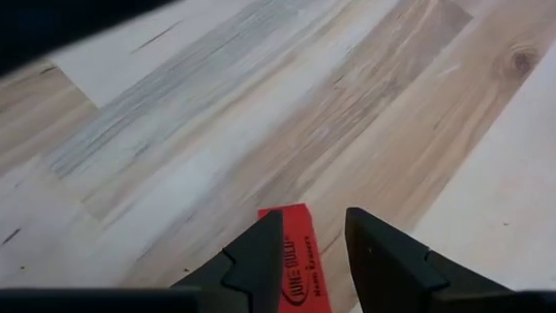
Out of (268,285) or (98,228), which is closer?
(268,285)

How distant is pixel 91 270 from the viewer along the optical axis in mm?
121

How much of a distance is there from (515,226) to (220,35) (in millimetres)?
164

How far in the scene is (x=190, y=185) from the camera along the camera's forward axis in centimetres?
13.6

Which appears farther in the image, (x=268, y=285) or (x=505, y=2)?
(x=505, y=2)

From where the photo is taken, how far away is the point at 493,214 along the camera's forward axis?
147 millimetres

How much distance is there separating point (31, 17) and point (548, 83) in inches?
10.42

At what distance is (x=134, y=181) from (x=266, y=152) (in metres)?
0.054

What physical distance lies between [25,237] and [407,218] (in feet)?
0.490

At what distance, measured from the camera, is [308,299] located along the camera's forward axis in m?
0.121

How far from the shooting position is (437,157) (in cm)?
15.5

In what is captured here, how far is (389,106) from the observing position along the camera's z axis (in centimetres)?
16.2

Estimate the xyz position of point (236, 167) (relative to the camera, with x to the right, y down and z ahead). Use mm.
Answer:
(-17, 5, 141)

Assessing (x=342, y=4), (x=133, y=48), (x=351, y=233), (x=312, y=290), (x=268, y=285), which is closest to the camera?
(x=268, y=285)

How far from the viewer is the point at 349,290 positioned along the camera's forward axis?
0.421ft

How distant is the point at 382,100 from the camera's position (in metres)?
0.163

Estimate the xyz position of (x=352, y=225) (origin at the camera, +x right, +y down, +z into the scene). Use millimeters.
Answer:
(21, 20, 94)

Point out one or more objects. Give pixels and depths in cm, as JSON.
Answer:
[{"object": "small red strip", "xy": [300, 272], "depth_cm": 12.3}]
